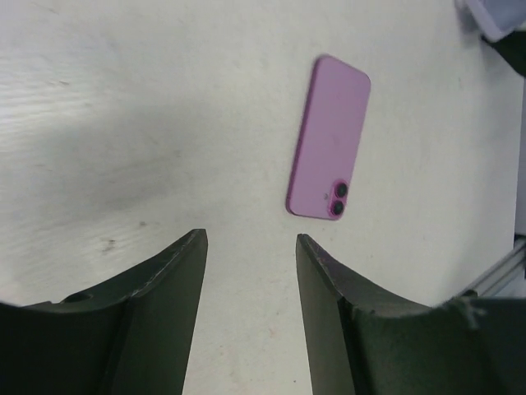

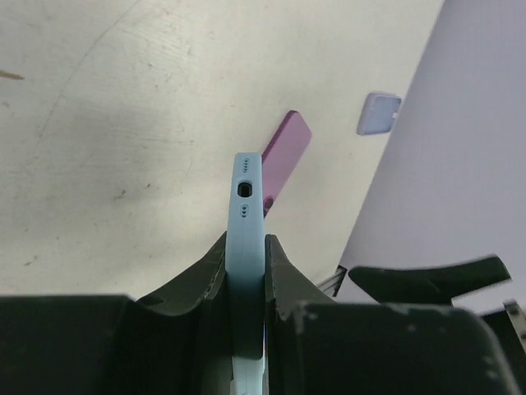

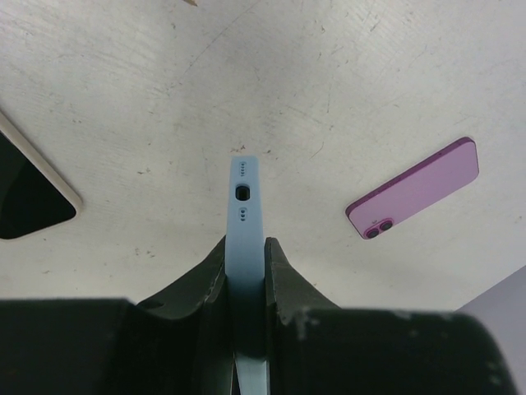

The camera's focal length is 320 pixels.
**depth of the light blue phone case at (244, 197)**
Approximately 13.0 centimetres.

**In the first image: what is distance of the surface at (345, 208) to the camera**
The depth is 34.1 centimetres.

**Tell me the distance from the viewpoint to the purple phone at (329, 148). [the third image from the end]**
I'd say 30.5 centimetres.

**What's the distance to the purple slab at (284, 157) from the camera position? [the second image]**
The purple slab at (284, 157) sits about 42.8 centimetres away.

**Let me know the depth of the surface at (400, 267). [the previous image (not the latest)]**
Approximately 79.6 centimetres.

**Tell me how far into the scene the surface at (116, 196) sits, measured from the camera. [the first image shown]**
About 22.1 centimetres.

